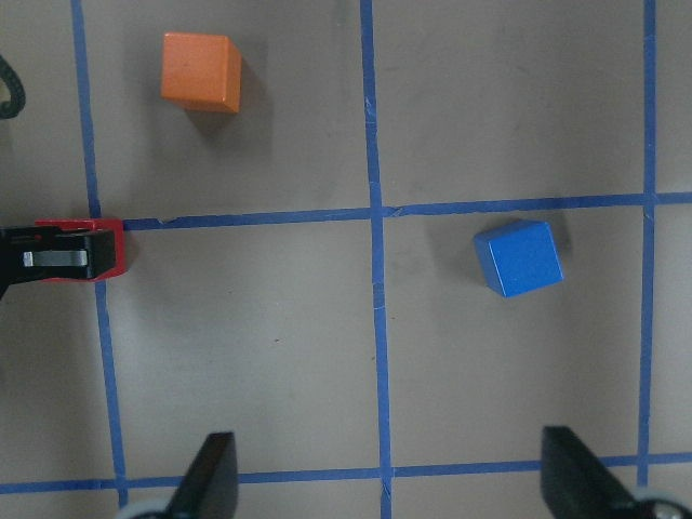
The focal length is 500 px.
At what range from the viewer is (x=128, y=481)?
0.46 m

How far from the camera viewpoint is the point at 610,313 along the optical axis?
44.6 cm

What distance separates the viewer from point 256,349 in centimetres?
45.0

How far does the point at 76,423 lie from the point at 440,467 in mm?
336

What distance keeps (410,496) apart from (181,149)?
0.37m

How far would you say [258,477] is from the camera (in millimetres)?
464

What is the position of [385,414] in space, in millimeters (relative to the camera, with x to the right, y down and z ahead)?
(34, 141, 456)

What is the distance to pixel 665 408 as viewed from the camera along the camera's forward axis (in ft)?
1.49

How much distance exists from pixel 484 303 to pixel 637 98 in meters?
0.22

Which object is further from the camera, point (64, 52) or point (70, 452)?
point (70, 452)

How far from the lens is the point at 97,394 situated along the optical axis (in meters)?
0.46

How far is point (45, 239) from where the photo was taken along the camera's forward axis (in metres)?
0.32

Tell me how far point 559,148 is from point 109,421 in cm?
46.7

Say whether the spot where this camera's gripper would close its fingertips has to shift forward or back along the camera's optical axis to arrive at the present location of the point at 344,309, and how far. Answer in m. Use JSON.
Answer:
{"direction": "forward", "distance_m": 0.286}

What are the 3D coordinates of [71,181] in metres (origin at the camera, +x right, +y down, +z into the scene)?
(-0.239, -0.068, 0.434)

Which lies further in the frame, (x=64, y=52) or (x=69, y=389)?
(x=69, y=389)

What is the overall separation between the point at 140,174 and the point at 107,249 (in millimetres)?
108

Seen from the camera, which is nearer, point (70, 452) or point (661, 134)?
point (661, 134)

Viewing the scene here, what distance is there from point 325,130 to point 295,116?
0.03 metres

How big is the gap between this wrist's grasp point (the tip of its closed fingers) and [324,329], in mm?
290

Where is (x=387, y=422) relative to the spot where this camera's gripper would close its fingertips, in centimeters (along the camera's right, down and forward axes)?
(2.4, 9.0, 29.7)

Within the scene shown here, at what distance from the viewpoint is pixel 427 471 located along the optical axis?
0.46m

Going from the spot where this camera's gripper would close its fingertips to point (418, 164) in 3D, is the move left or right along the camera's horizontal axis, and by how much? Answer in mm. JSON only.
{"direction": "right", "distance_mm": 49}

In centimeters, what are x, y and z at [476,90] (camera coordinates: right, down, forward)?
(10.8, -14.3, 42.5)

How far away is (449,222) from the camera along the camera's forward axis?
43.7 cm
